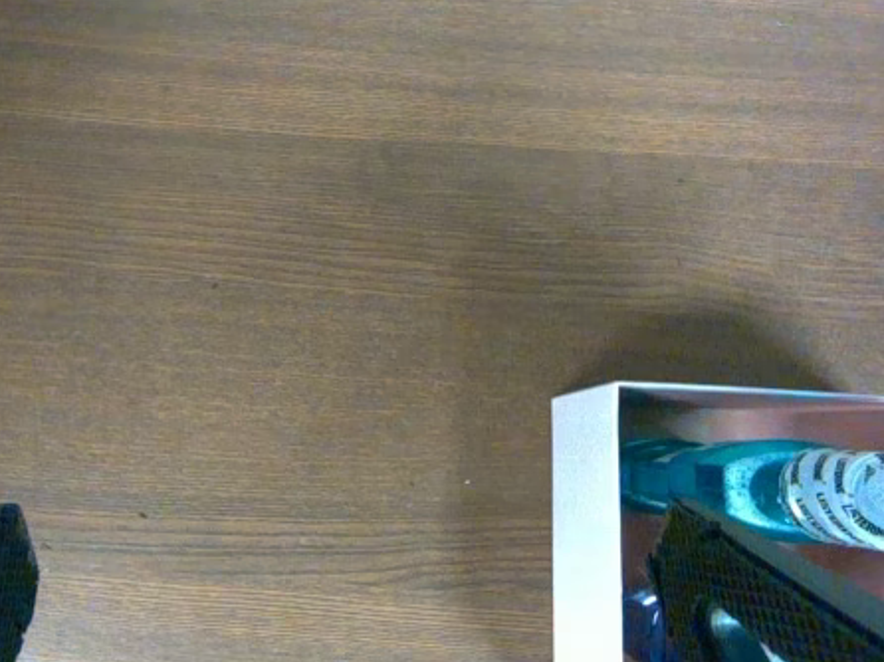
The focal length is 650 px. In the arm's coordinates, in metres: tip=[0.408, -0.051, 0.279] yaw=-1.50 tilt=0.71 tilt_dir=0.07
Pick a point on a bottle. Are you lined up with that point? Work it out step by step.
Bottle: at (809, 492)
Spot straight below the gripper: (349, 490)
Offset right in the picture: about 0.158 m
Offset up in the picture: about 0.003 m
Picture right, in the arm's axes = (cos(yaw), sin(yaw)) = (cos(-1.50), sin(-1.50)) = (0.071, -0.997)
Picture up, in the arm's axes = (-sin(yaw), cos(yaw)) = (0.997, 0.071)
Move = offset right * picture right + offset up * picture up = 0.158 * (0.071, -0.997) + 0.003 * (0.997, 0.071) = (0.014, -0.157) m
New position = tip + move = (0.408, -0.051) + (0.014, -0.157) = (0.422, -0.208) m
Length of the move = sqrt(0.014^2 + (-0.157)^2) = 0.158 m
Lined up (within 0.02 m)? 0.158 >= 0.02, so no
